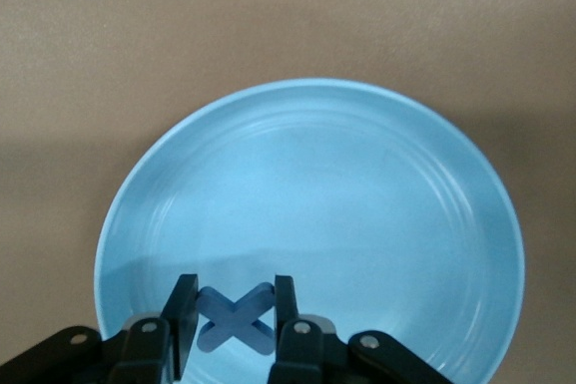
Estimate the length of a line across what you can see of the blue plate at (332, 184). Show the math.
True size ≈ 18.0 cm
Edge pixels: (119, 191), (523, 255)
Apparent size = √((523 - 119)² + (255 - 191)²) = 409 px
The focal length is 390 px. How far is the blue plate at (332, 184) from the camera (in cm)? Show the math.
Distance = focal length · true size / apparent size = 390 · 18.0 / 409 = 17.2 cm
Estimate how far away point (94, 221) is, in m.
0.196
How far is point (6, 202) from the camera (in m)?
0.193
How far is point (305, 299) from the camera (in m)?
0.200
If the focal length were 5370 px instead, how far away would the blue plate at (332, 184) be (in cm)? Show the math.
Distance = focal length · true size / apparent size = 5370 · 18.0 / 409 = 236.3 cm
